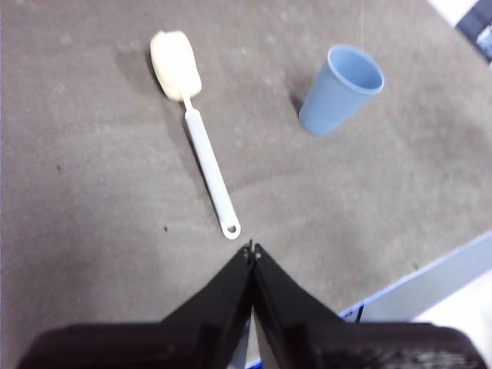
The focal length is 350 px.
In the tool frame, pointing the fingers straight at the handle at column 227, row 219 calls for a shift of 2.6 cm to the left and 9.9 cm down.
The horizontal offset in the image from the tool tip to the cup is 11.3 cm to the right.
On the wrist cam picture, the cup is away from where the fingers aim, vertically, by 2.3 cm up.
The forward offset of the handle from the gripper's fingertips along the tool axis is 23.2 cm.
